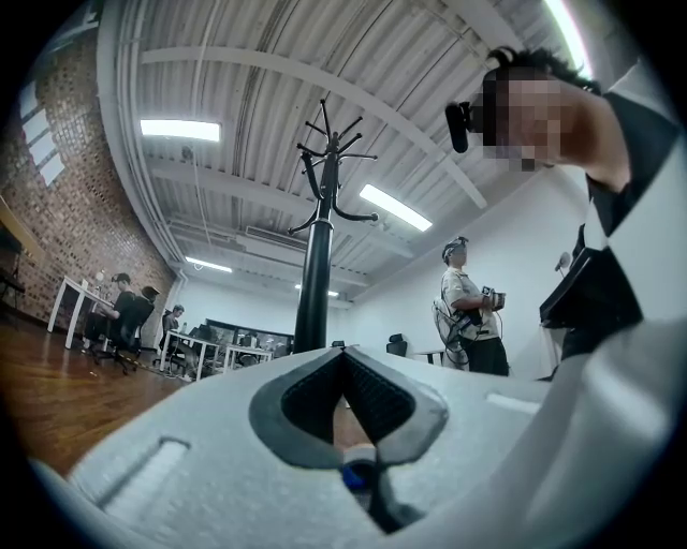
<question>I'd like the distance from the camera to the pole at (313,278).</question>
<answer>Approx. 0.27 m.</answer>
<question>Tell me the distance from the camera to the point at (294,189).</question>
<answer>Approx. 2.39 m.</answer>
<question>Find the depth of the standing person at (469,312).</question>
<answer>Approx. 0.99 m.</answer>
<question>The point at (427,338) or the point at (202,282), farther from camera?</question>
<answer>The point at (202,282).</answer>
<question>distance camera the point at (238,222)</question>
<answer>Approx. 2.96 m.</answer>
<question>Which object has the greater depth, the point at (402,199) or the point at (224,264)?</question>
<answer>The point at (224,264).</answer>
